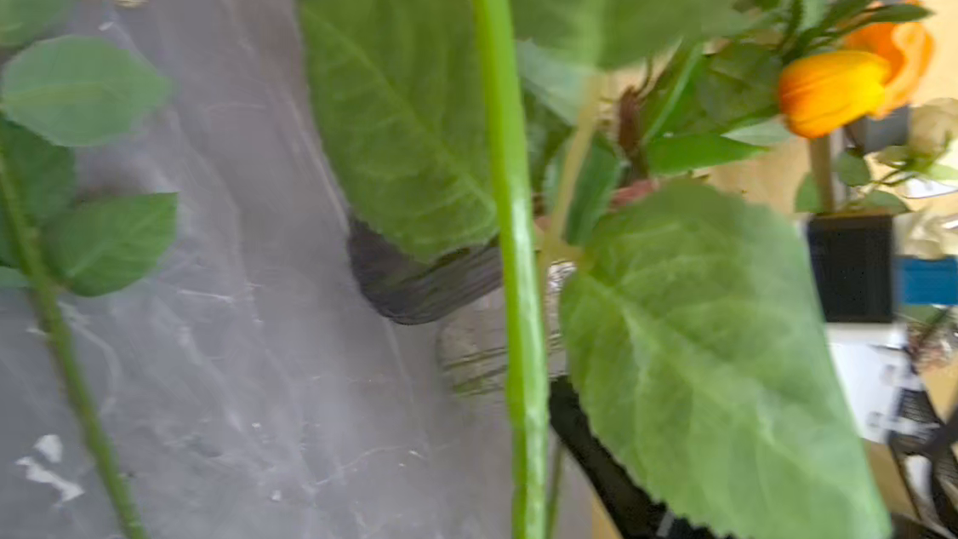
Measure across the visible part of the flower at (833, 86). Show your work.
Actual size ≈ 3.2 cm
Endpoints: (818, 54), (850, 120)
Size in the image = √((850 - 818)² + (120 - 54)²) = 73 px
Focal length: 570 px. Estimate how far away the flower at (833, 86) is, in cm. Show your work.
Depth = focal length · actual size / size in the image = 570 · 3.2 / 73 = 25.0 cm
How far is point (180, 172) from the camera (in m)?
0.29
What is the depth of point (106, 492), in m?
0.22
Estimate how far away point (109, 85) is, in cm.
20.9
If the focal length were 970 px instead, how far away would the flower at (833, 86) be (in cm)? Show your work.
Depth = focal length · actual size / size in the image = 970 · 3.2 / 73 = 42.5 cm
